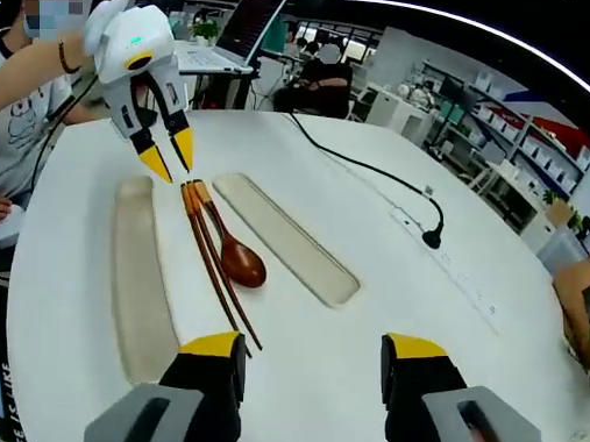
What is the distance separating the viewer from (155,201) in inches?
10.71

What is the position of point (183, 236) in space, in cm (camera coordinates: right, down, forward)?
(-12.2, 1.7, 24.8)

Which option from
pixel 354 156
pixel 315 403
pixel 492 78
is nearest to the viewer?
pixel 315 403

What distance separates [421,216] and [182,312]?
43.7 cm

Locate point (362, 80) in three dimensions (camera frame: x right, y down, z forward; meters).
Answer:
(0.962, -2.095, 3.121)

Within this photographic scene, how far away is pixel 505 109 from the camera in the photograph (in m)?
2.83

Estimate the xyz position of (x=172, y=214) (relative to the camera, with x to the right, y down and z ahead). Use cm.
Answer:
(-14.5, -0.8, 26.6)

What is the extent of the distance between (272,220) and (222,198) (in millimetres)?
75

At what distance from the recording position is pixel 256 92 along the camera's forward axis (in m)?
1.81

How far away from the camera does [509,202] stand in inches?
95.10

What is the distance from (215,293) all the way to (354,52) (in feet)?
20.66

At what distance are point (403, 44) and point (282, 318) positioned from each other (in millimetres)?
6023

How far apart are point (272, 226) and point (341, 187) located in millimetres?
177

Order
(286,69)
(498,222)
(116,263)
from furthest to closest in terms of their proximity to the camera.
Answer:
(286,69), (498,222), (116,263)

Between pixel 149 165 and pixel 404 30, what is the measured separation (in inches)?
241.91

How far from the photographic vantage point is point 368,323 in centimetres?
22.9

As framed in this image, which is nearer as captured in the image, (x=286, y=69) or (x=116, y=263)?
(x=116, y=263)

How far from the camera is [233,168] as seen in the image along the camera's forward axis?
14.75 inches

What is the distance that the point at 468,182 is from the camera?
325.3 centimetres

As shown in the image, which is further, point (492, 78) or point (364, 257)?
point (492, 78)

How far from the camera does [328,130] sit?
65.7cm

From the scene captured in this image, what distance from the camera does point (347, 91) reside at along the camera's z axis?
2.05 meters

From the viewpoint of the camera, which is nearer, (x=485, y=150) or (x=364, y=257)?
(x=364, y=257)
